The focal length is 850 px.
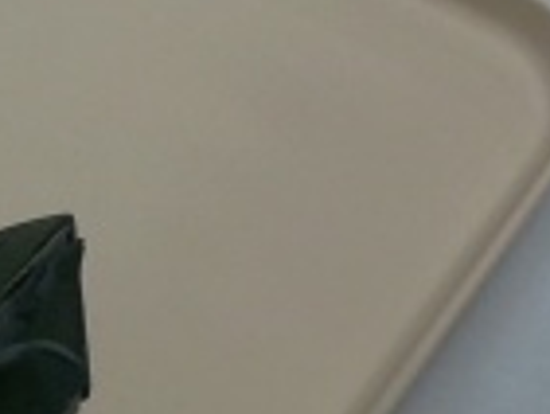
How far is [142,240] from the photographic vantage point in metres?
0.19

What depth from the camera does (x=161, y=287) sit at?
0.18m

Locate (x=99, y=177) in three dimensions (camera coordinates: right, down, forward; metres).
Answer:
(-0.039, -0.007, 0.197)

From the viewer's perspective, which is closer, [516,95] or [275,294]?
[275,294]

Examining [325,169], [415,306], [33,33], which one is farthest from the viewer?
[33,33]

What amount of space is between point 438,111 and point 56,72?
0.10 m

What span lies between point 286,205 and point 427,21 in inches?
2.64

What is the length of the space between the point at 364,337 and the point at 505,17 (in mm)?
95

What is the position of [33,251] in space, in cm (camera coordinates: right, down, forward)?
(-2.4, 0.5, 8.8)

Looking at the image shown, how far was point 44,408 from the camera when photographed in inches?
3.39

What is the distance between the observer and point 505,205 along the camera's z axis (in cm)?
18.6

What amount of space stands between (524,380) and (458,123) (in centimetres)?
6.5

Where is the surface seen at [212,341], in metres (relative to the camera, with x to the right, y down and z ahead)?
(-0.012, 0.027, 0.172)

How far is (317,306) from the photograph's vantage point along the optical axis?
0.18 meters

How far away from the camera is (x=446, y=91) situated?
0.21m

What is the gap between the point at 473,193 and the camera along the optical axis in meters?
0.19

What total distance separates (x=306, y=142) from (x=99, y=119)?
0.05m

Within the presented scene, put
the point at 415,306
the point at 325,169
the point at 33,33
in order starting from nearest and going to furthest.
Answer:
the point at 415,306, the point at 325,169, the point at 33,33

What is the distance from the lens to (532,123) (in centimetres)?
19.9

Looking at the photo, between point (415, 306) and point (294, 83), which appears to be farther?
point (294, 83)

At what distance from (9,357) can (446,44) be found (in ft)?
0.53

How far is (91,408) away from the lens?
0.17 meters
